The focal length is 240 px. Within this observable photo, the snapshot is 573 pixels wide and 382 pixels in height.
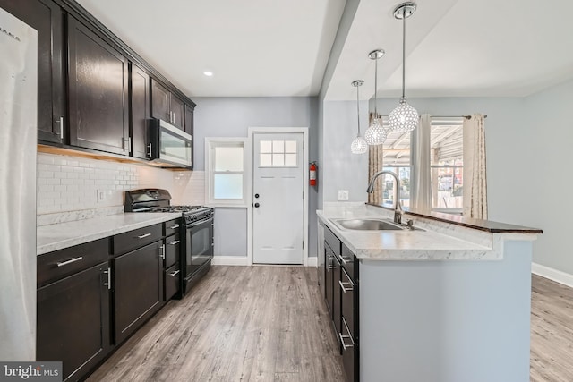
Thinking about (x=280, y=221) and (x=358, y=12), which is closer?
(x=358, y=12)

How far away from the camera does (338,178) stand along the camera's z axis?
3.11 meters

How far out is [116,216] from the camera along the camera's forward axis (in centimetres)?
239

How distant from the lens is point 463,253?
114 cm

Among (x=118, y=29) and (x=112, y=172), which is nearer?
(x=118, y=29)

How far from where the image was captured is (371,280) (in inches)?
45.9

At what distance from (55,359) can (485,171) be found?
16.3 ft

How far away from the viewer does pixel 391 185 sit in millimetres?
3918

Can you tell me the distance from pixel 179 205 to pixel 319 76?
2758 millimetres

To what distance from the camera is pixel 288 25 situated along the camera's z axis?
206 cm

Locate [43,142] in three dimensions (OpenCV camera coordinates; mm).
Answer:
(-1523, -303, 1500)

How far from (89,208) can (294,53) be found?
250 cm

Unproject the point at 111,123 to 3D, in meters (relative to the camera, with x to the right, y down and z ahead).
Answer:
(-1.51, -0.58, 2.06)

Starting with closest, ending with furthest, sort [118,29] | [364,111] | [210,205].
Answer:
[118,29] → [364,111] → [210,205]

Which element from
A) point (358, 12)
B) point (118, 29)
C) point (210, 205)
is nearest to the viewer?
point (358, 12)

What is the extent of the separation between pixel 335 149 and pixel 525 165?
303 centimetres

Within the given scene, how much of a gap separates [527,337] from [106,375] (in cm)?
240

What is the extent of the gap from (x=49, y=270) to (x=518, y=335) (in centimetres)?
231

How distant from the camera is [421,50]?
97.5 inches

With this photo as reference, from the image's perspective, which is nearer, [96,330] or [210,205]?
[96,330]

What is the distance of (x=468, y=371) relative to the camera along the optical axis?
113cm

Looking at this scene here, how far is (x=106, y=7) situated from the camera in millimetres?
1868

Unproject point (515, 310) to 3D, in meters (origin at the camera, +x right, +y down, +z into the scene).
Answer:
(1.09, 0.57, 1.14)
